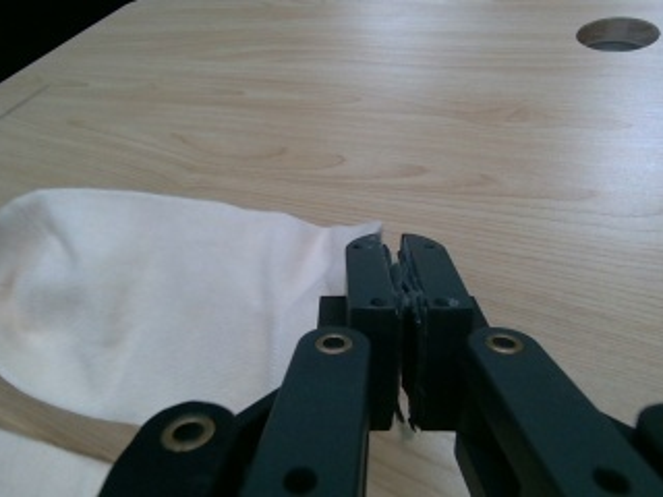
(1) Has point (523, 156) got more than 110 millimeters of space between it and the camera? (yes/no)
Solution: Yes.
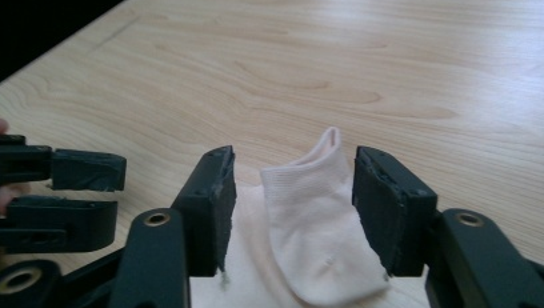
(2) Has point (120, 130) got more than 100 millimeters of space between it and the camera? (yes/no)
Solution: Yes.
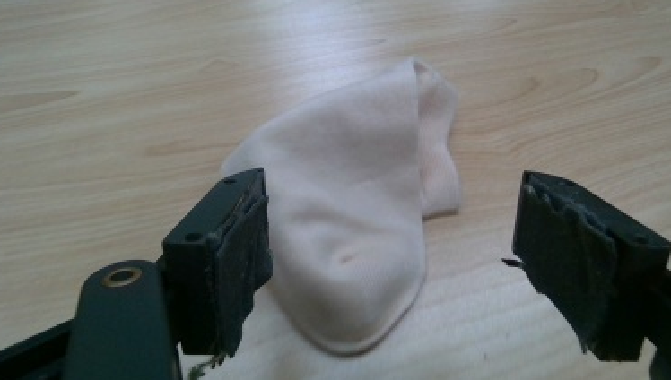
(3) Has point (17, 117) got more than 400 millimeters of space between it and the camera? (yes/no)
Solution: No.
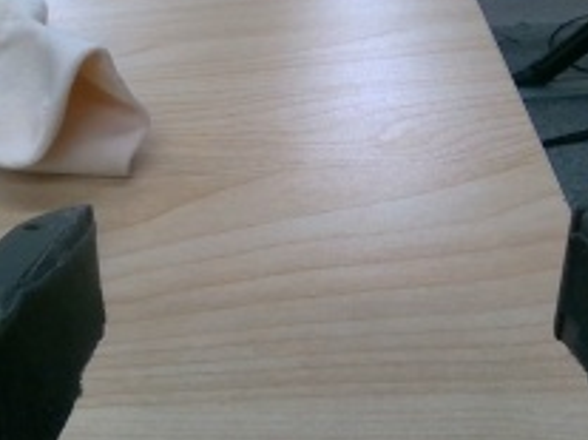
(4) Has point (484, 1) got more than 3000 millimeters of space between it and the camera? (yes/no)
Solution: No.
